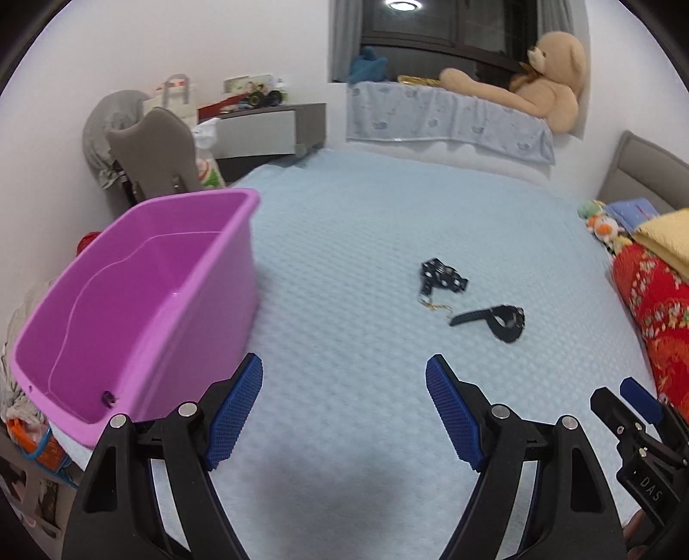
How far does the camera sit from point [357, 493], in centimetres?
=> 22.0 centimetres
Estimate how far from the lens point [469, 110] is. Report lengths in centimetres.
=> 99.1 centimetres
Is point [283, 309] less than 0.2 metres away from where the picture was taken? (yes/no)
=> no
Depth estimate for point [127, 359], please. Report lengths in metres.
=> 0.309 metres
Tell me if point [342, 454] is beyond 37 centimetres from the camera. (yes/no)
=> no
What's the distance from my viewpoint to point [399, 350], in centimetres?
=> 36.7 centimetres
